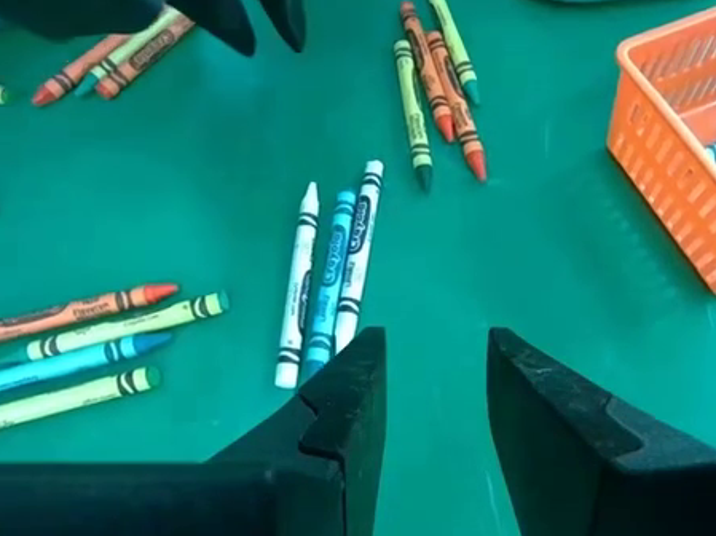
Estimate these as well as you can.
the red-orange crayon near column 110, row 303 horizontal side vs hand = left
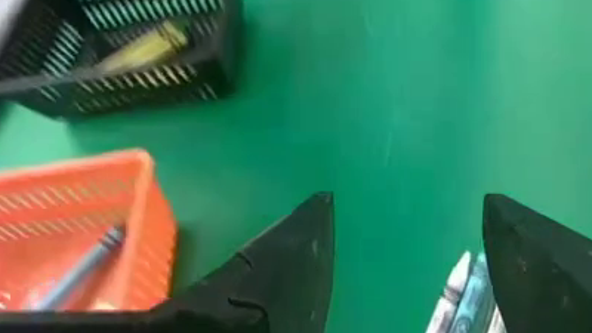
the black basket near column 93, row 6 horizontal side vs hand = left
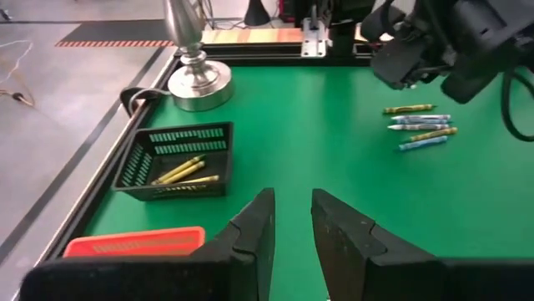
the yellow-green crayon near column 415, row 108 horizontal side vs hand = right
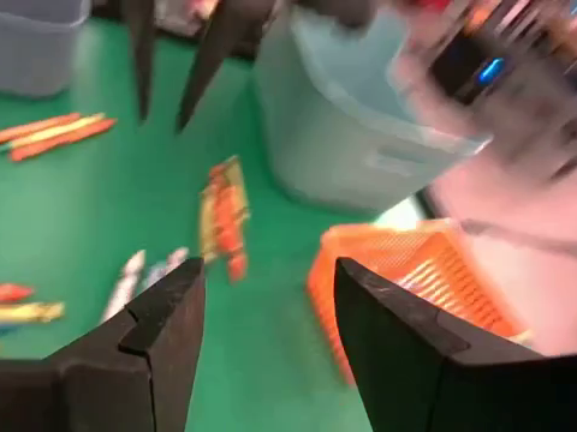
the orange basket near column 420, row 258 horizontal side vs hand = right
